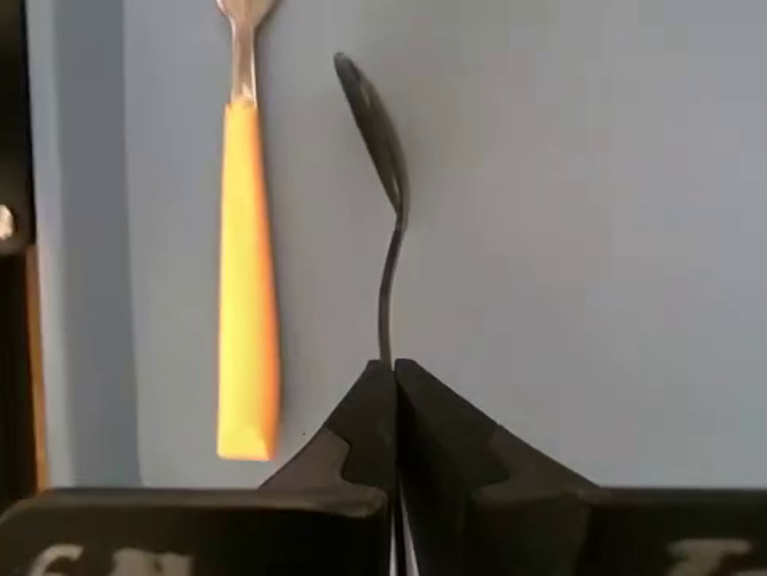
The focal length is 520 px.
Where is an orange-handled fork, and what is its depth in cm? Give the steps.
Position in the image: (246, 274)
Edge pixels: (222, 230), (271, 230)
Size in the image = 271 - 222 = 49 px
True size ~ 1.5 cm
Distance = focal length * true size / size in the image = 520 * 1.5 / 49 = 15.9 cm
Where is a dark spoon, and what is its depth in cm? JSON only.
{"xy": [379, 135], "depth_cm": 15.3}
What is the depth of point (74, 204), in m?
0.17
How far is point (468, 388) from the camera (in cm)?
14.9
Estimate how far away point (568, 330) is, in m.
0.14
